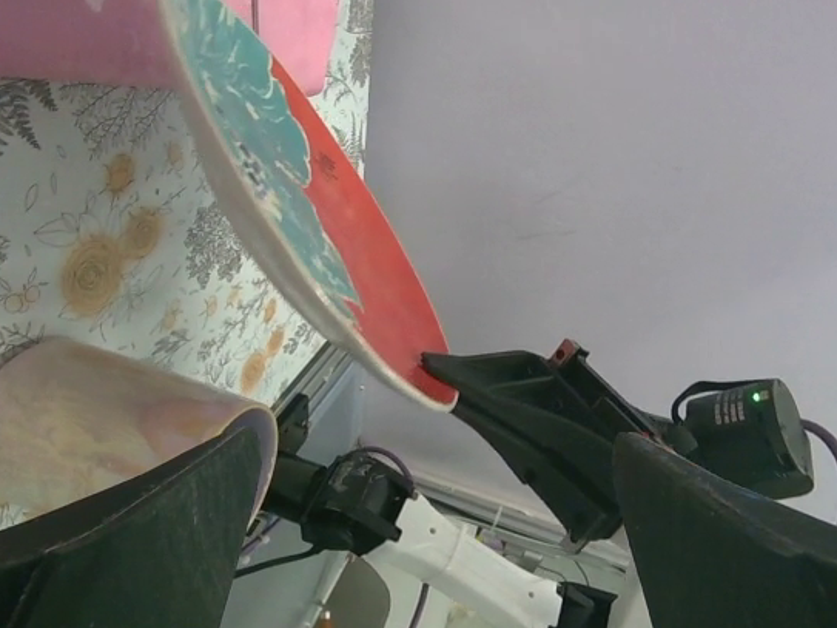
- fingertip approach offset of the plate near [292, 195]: 0.159 m
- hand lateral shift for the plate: Left: 0.068 m
